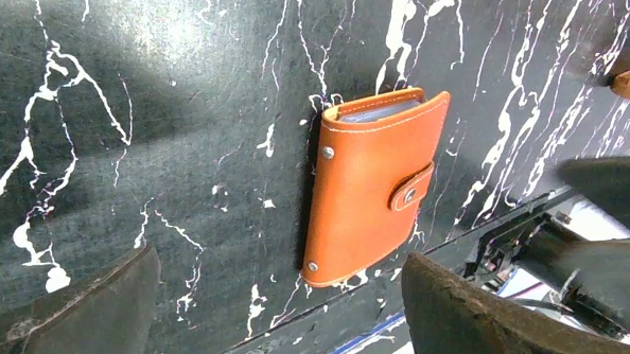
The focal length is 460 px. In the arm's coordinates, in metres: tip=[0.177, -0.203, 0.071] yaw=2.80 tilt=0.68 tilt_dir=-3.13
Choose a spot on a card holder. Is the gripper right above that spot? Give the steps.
Card holder: pixel (377, 140)
Where the gripper would land: (192, 172)
Error right in the picture ~ 0.083 m
Error up in the picture ~ -0.003 m
Picture right, in the arm's axes = (cos(yaw), sin(yaw)) = (cos(2.80), sin(2.80)) = (-0.942, 0.335)
Picture up, in the arm's axes = (-sin(yaw), cos(yaw)) = (-0.335, -0.942)
Move = error right * picture right + error up * picture up = 0.083 * (-0.942, 0.335) + (-0.003) * (-0.335, -0.942) = (-0.077, 0.031) m
New position = tip + move = (0.177, -0.203) + (-0.077, 0.031) = (0.100, -0.172) m
Distance to move = sqrt((-0.077)**2 + 0.031**2) = 0.083 m
Lined up (within 0.02 m)? 0.083 >= 0.02, so no
